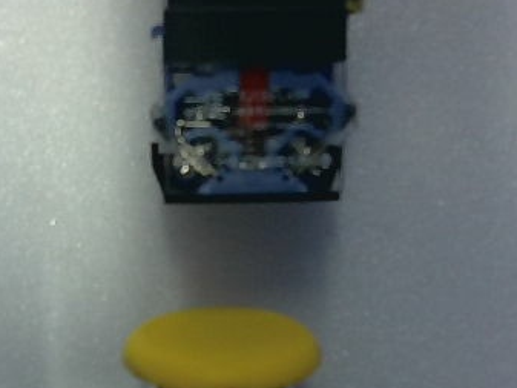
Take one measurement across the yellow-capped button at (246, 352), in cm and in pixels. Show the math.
Physical size ≈ 4.2 cm
Endpoints: (125, 352), (319, 352)
Size in pixels = 319 - 125 = 194 px
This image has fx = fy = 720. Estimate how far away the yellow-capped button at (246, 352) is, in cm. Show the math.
Depth = focal length × physical size / size in pixels = 720 × 4.2 / 194 = 15.6 cm
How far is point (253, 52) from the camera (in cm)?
13.8
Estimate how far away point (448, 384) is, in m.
0.18
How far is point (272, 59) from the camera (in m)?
0.14
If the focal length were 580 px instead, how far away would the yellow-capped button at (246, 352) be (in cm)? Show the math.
Depth = focal length × physical size / size in pixels = 580 × 4.2 / 194 = 12.6 cm
